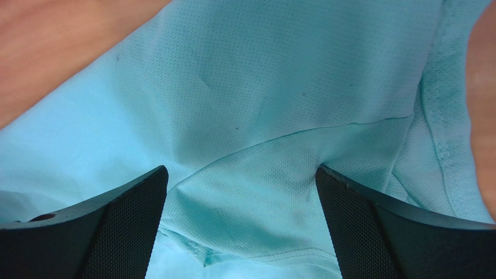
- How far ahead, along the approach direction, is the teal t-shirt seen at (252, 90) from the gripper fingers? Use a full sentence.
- Along the gripper's pointing direction, the teal t-shirt seen at (252, 90) lies ahead of the fingertips by 0.020 meters.
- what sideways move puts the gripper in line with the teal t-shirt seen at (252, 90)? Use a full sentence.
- The side offset from the fingertips to the teal t-shirt seen at (252, 90) works out to 0.005 meters to the right.
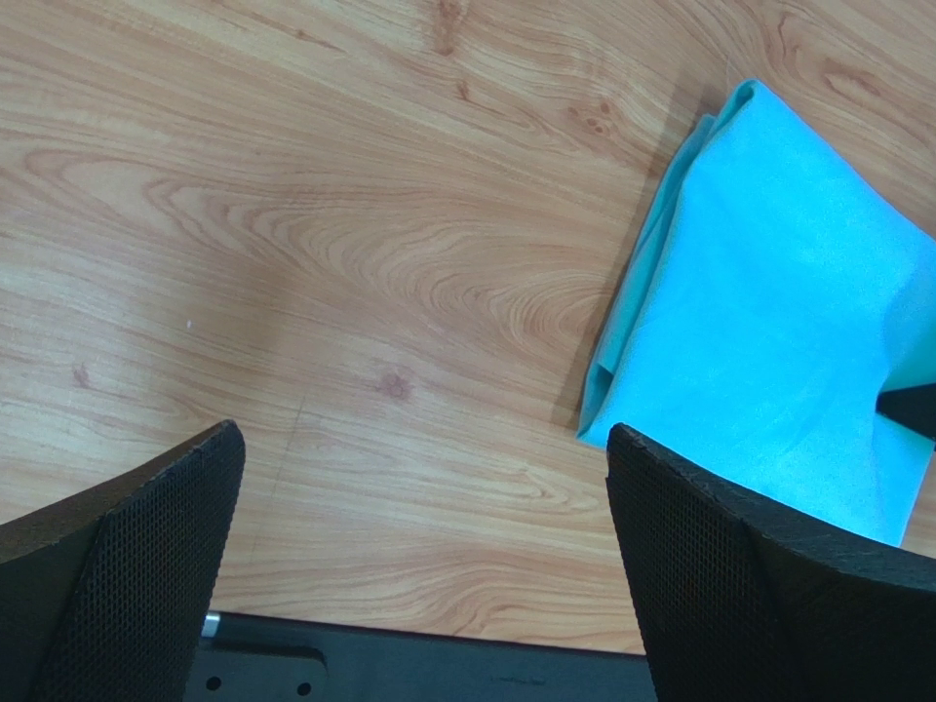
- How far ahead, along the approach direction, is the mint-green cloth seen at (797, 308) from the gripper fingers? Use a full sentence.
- Along the gripper's pointing direction, the mint-green cloth seen at (797, 308) lies ahead of the fingertips by 0.164 meters.
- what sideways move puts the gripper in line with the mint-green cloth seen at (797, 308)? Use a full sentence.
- The side offset from the fingertips to the mint-green cloth seen at (797, 308) works out to 0.204 meters to the right.
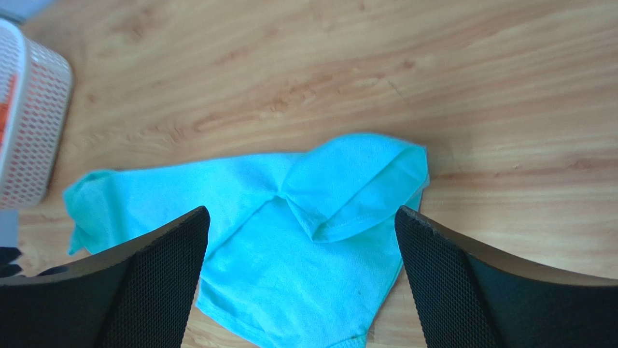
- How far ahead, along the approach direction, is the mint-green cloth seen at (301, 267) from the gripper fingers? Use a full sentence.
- Along the gripper's pointing direction, the mint-green cloth seen at (301, 267) lies ahead of the fingertips by 0.044 meters.
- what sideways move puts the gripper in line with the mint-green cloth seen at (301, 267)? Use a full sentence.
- The side offset from the fingertips to the mint-green cloth seen at (301, 267) works out to 0.003 meters to the left.
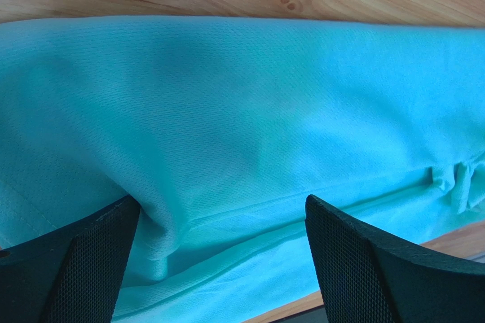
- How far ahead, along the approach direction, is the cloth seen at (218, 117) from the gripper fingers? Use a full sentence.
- Along the gripper's pointing direction, the cloth seen at (218, 117) lies ahead of the fingertips by 0.029 meters.
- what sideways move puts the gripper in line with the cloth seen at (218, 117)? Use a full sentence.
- The side offset from the fingertips to the cloth seen at (218, 117) works out to 0.001 meters to the left.
